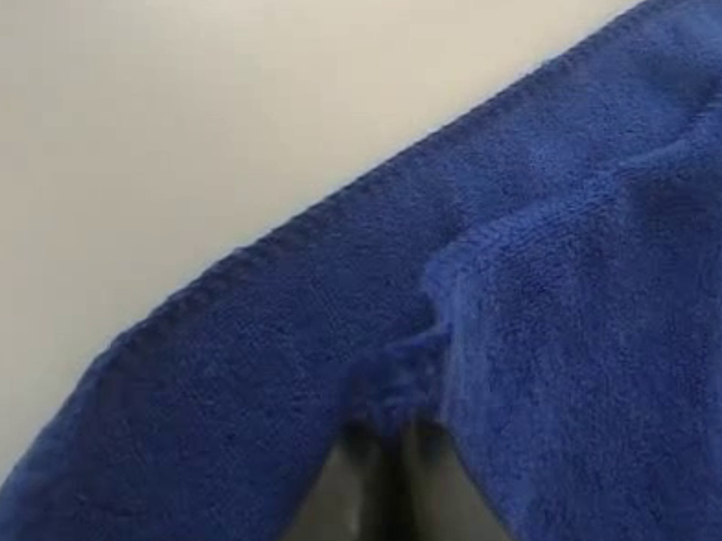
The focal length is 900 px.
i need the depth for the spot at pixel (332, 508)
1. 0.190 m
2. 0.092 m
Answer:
2.
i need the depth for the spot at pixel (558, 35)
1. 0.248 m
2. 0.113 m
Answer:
1.
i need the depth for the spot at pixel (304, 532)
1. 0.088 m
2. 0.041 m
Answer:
1.
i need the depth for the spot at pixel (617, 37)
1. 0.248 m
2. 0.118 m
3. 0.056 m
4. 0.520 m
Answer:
1.
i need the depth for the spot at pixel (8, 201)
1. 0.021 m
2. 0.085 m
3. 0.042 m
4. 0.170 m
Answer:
4.
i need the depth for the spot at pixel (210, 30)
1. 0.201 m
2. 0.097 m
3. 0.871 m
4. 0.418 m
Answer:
1.
